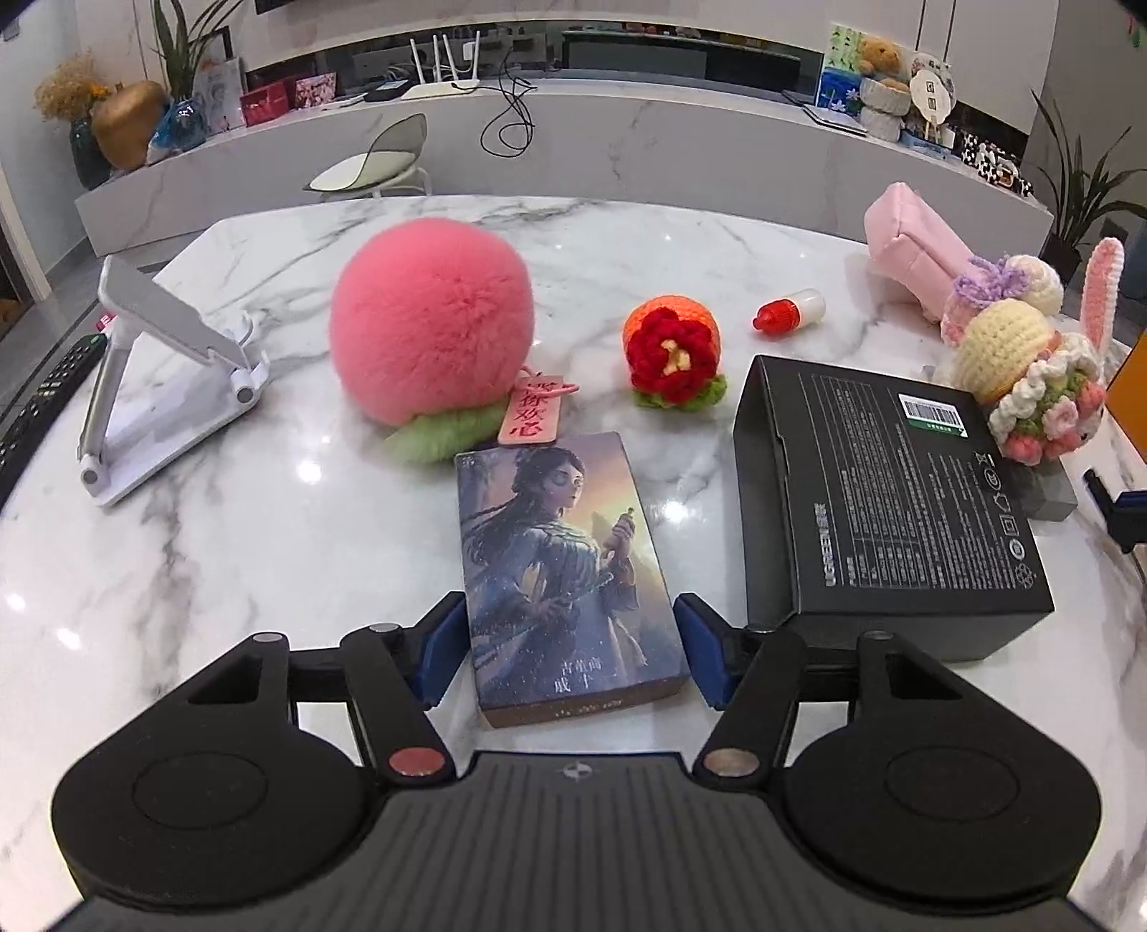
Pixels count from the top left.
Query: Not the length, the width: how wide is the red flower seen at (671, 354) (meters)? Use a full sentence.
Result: A grasp on the red flower seen at (671, 354) requires a jaw opening of about 0.036 meters.
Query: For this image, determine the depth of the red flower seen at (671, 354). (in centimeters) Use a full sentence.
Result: From the lens, the red flower seen at (671, 354) is about 19.7 centimeters away.
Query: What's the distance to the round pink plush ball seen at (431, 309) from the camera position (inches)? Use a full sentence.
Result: The estimated depth of the round pink plush ball seen at (431, 309) from the camera is 6.6 inches.
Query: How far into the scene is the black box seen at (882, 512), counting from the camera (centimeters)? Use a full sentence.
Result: From the viewpoint of this photo, the black box seen at (882, 512) is 14.7 centimeters away.
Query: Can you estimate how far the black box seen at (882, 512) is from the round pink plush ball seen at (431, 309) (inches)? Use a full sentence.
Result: As the crow flies, the round pink plush ball seen at (431, 309) to the black box seen at (882, 512) is 6.3 inches.
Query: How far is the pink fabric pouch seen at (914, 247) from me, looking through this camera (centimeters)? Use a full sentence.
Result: Measured from the camera, the pink fabric pouch seen at (914, 247) is 24.0 centimeters away.
